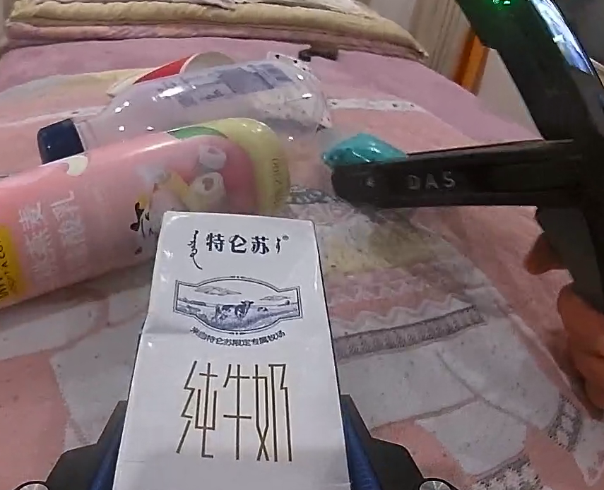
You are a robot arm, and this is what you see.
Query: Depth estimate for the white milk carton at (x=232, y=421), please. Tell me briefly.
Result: Measured from the camera, the white milk carton at (x=232, y=421) is 9.4 centimetres away.
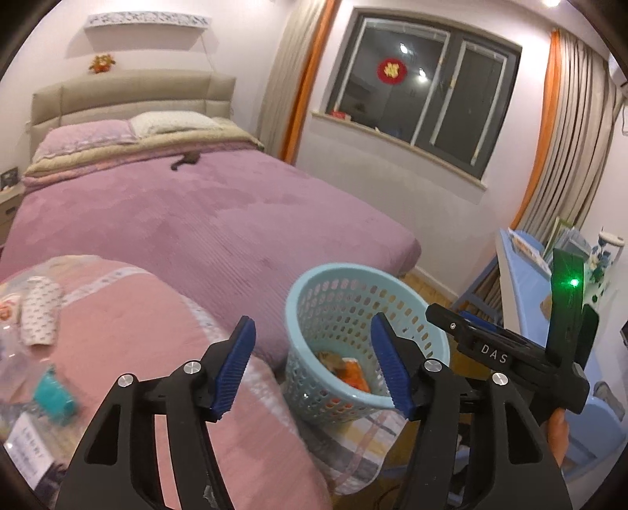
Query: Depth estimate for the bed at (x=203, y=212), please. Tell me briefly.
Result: Measured from the camera, the bed at (x=203, y=212) is 76.9 centimetres away.
